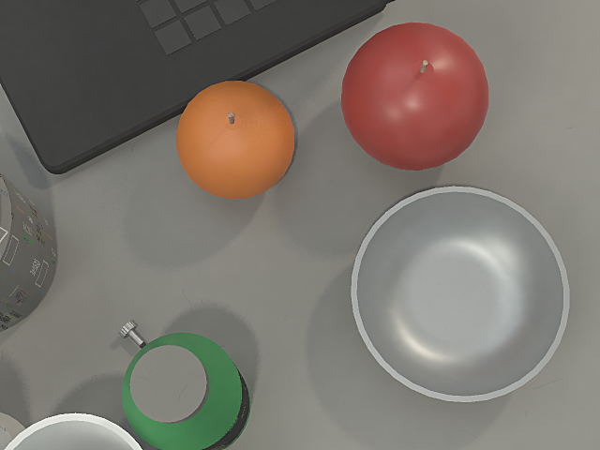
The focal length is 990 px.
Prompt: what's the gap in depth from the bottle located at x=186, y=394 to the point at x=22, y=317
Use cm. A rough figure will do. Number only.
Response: 14

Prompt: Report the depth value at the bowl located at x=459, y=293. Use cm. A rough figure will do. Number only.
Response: 53

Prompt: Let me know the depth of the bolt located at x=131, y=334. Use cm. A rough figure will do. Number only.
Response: 53

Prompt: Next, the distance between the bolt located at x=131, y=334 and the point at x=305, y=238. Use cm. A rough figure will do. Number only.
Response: 11

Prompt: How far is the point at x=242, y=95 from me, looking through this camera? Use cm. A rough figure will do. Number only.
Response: 51

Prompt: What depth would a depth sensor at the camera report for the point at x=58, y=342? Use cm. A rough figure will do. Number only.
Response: 53

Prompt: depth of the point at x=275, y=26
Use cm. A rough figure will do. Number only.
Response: 56

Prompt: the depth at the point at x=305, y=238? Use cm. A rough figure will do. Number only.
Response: 55

